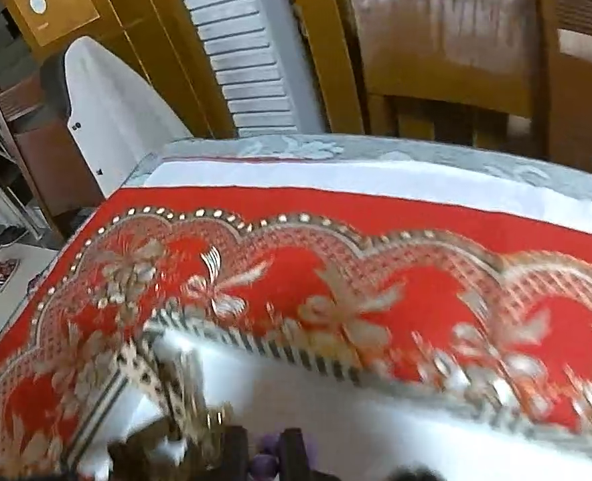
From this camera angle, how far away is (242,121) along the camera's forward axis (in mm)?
1096

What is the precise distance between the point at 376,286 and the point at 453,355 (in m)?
0.078

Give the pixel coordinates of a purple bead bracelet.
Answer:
(267,465)

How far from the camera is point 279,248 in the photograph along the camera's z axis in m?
0.342

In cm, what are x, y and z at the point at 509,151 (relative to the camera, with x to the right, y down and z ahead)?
(47.9, -22.3, 82.7)

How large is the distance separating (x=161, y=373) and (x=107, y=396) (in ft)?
0.144

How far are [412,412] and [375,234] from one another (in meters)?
0.156

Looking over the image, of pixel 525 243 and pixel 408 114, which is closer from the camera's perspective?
pixel 525 243

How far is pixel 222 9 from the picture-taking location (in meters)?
0.852

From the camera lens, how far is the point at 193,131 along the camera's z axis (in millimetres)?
1084

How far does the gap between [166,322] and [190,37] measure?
2.917ft

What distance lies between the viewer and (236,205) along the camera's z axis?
40.1 centimetres

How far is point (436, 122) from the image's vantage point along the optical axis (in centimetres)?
85.7

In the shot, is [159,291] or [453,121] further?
[453,121]

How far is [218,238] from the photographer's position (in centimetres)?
37.0

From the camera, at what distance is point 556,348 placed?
0.740 feet

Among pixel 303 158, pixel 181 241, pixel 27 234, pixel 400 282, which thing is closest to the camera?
pixel 400 282

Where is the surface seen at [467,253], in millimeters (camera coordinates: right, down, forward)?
(131, 5, 297)
